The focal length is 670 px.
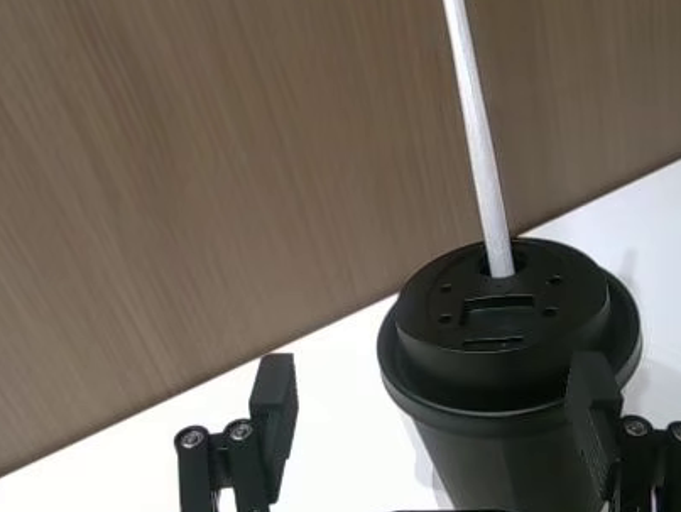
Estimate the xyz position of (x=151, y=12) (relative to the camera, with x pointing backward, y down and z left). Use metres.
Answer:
(-0.315, -0.113, 0.087)

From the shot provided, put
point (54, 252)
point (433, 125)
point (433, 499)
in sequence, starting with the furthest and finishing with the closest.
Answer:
point (433, 125), point (54, 252), point (433, 499)

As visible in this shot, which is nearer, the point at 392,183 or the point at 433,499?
the point at 433,499

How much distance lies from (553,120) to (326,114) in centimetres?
15.7

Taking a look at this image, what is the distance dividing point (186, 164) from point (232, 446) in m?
0.220

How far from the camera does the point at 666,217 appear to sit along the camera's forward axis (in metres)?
0.413

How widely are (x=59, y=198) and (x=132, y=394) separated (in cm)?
12.1

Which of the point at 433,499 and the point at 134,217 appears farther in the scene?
the point at 134,217

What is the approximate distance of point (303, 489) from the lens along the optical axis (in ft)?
1.040

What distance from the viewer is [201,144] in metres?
0.348

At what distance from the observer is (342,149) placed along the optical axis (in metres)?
0.377

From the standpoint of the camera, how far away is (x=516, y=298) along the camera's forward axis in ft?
0.695

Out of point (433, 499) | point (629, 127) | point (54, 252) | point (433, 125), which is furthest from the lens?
point (629, 127)

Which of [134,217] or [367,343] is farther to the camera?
[367,343]

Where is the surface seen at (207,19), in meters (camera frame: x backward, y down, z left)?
(-0.324, -0.114, 0.064)

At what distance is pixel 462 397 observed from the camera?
0.193m

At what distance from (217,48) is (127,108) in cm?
5.2

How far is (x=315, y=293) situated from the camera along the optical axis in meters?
0.409

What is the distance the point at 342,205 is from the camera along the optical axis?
1.284 feet

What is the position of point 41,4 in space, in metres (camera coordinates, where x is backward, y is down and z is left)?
(-0.299, -0.110, 0.129)

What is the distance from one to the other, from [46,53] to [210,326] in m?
0.166

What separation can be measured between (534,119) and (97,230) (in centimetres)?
26.7

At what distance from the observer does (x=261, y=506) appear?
0.482 feet
